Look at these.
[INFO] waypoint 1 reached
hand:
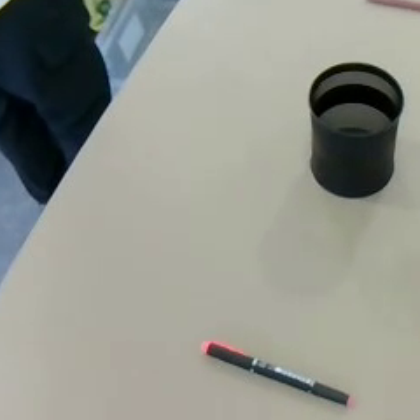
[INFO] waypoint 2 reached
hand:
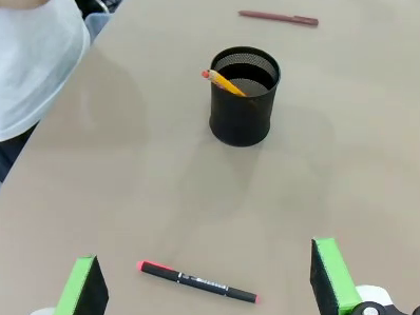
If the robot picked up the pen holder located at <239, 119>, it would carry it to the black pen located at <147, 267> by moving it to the left in the frame.
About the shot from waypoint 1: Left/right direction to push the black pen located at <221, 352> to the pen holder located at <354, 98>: right.
